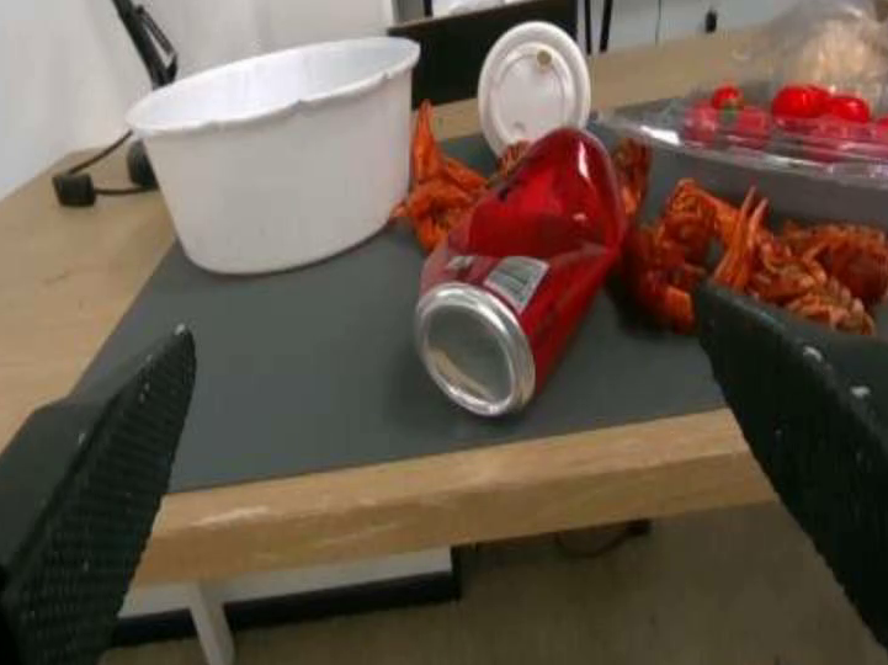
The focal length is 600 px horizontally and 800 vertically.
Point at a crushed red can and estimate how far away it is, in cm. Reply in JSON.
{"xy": [514, 276], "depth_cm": 25.4}
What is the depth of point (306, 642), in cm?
111.5
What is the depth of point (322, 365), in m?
0.330
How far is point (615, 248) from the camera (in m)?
0.289
